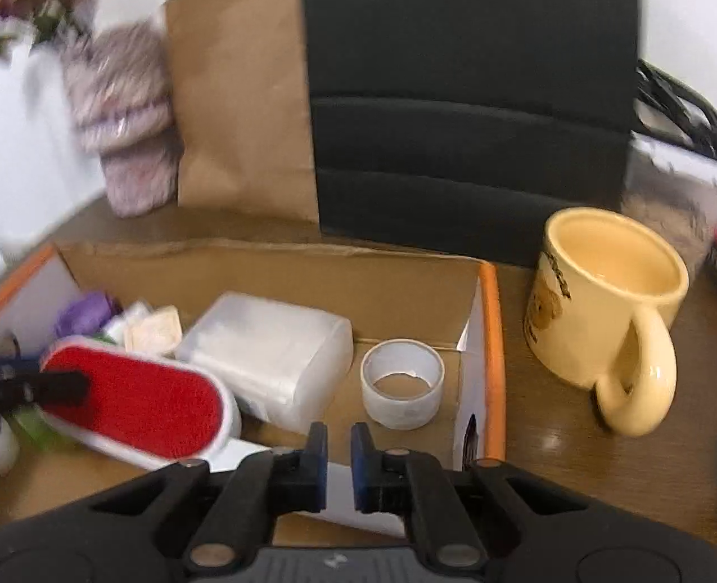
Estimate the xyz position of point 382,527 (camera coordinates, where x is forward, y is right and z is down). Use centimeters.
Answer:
(13.9, 1.0, 8.7)

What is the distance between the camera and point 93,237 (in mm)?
439

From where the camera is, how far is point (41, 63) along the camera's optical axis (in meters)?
0.491

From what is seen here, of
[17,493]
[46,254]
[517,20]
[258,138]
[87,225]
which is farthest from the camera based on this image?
[87,225]

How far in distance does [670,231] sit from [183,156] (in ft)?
1.701

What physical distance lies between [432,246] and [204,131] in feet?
0.912

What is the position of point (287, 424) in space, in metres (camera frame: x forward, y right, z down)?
(0.203, -0.036, 0.067)

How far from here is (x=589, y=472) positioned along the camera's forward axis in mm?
182

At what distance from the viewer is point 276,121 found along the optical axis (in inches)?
14.54

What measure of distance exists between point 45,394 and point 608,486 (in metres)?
0.279

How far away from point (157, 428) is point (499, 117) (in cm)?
29.0

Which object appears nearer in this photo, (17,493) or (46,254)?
(17,493)

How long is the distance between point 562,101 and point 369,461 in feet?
0.882

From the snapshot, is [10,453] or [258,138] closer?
[10,453]

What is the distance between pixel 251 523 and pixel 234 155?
1.345 feet

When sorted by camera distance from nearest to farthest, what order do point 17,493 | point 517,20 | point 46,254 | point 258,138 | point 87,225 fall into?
1. point 17,493
2. point 517,20
3. point 46,254
4. point 258,138
5. point 87,225

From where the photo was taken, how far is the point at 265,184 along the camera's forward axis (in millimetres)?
406

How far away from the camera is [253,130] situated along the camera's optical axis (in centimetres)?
38.5

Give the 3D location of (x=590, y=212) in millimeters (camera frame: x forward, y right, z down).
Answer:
(243, 152, -55)

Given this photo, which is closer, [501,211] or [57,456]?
[57,456]

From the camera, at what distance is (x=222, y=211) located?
445mm

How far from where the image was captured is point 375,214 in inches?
14.06

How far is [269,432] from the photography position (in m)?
0.213
